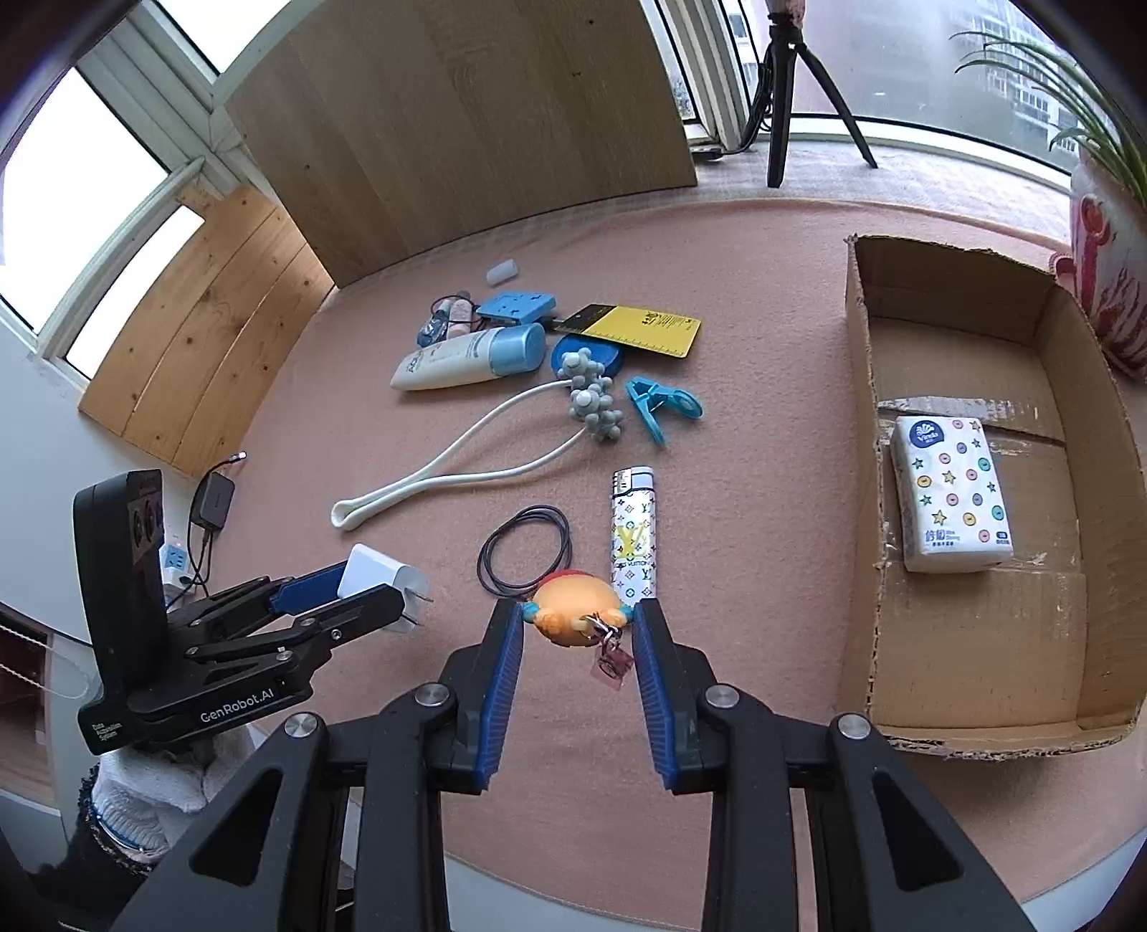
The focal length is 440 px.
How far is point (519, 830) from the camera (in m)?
0.183
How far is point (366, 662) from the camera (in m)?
0.261
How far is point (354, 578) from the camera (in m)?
0.201
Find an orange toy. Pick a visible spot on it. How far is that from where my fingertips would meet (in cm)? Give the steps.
Where the fingertips would meet: at (579, 620), depth ≈ 12.9 cm
Orange toy: at (563, 609), depth ≈ 11.6 cm
Ahead = object depth − fingertip depth = 11.6 − 12.9 = -1.3 cm
Right of the fingertips ≈ -0.4 cm
Down from the fingertips ≈ -0.7 cm
Straight-line distance = √(ahead² + right² + down²) = √((-1.3)² + (-0.4)² + (-0.7)²) = 1.5 cm
